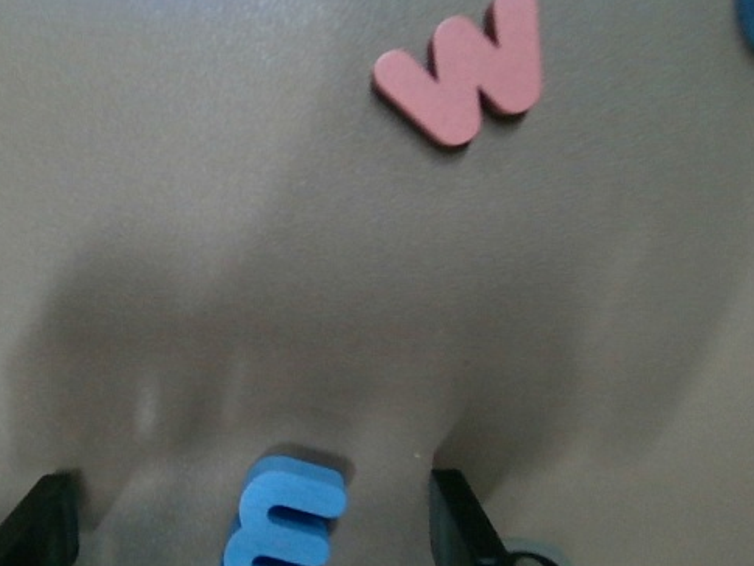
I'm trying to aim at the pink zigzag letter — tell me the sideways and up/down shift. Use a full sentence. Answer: To center the pink zigzag letter on the tool axis, the gripper moves 5.3 centimeters right and 10.3 centimeters up.
